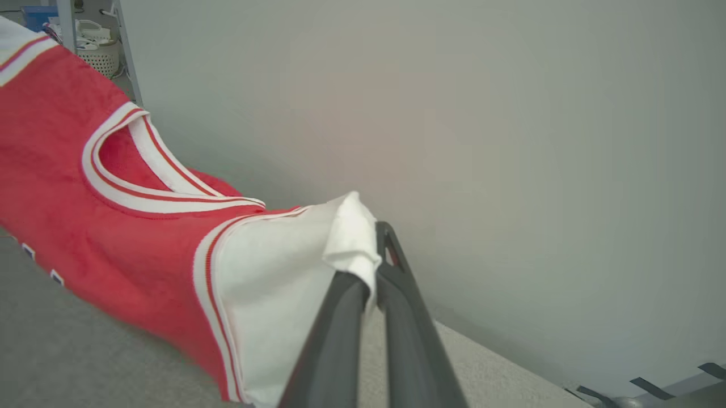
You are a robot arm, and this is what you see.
Give the depth of point (80, 377) relative to the camera. I need it in cm. Reply in plain English.
Around 19 cm.

Give me the range from the camera to point (277, 77). I need it in cm. Reply in plain English.
It's roughly 45 cm from the lens.

camera to point (331, 157) distance pls
I need it in cm. Reply in plain English.
Maybe 48 cm.

